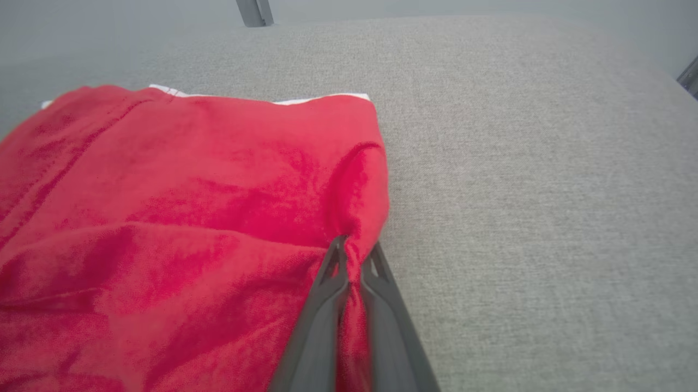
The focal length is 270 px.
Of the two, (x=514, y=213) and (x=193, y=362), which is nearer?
(x=193, y=362)

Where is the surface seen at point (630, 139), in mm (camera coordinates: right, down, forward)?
(177, -50, 161)

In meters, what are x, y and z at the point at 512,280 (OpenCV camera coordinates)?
(0.073, 0.027, 0.118)

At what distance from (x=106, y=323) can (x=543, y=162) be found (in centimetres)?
23.3

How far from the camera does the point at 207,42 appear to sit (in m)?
0.262

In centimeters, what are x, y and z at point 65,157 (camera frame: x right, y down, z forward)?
(-17.3, -3.8, 15.8)

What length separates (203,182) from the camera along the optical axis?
0.460 feet

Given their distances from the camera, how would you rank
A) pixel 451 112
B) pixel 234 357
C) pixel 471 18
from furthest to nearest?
pixel 471 18 → pixel 451 112 → pixel 234 357

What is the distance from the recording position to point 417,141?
0.532ft

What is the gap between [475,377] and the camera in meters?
0.100

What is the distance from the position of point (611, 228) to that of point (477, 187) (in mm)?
66

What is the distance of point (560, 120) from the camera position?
0.170 metres

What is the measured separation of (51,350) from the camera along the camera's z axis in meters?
0.109

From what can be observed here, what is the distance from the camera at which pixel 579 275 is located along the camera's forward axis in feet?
0.384

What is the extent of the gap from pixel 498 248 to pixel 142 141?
0.678 feet

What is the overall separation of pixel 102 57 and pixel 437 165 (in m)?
0.349

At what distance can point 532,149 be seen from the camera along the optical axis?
0.514 feet

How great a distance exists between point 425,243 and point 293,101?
131mm

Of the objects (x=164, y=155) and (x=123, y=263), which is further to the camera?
(x=164, y=155)

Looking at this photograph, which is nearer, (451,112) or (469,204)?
(469,204)

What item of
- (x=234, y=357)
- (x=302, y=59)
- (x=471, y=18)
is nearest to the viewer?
(x=234, y=357)

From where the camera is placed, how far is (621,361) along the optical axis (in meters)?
0.099

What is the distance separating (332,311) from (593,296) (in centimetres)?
11.8
